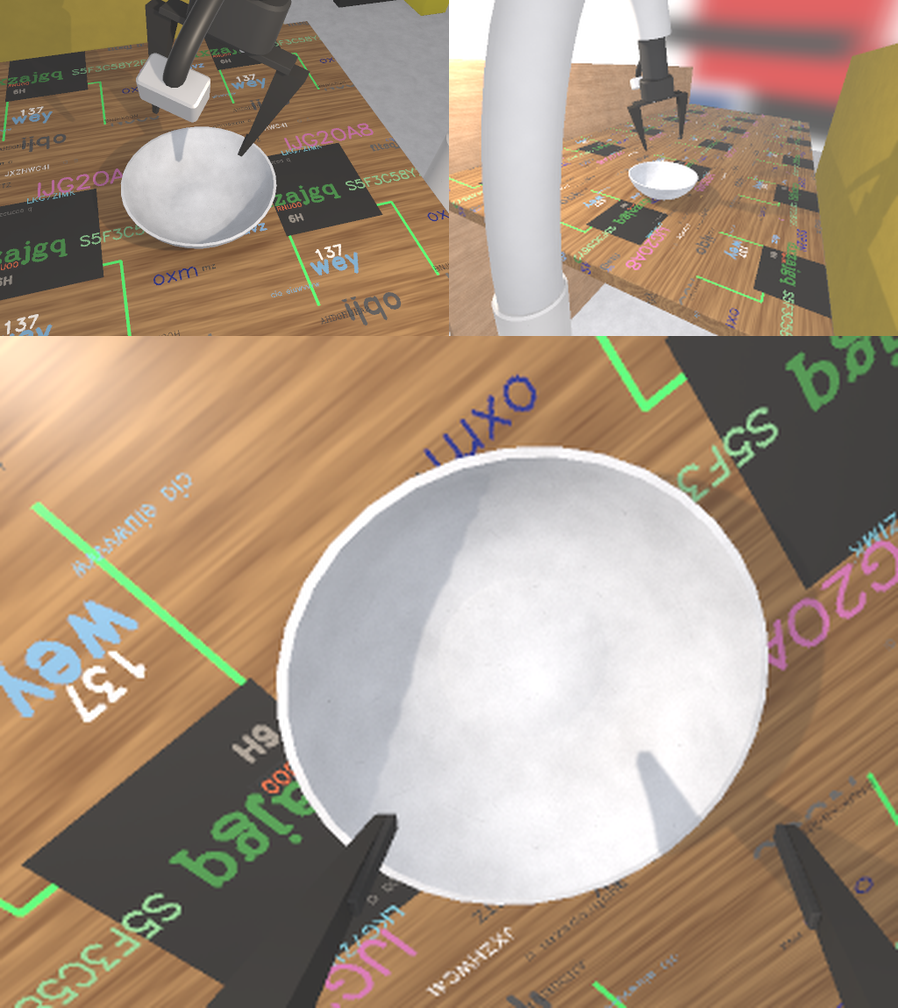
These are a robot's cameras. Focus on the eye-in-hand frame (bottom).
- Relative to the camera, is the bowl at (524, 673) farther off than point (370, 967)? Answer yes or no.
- no
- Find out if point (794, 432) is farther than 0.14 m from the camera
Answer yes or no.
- yes
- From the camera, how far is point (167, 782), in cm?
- Estimated at 28 cm.
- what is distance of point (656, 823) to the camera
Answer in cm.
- Roughly 24 cm from the viewpoint.
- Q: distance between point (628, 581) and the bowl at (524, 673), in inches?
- Approximately 2 in.
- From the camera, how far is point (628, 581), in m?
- It's 0.24 m away.
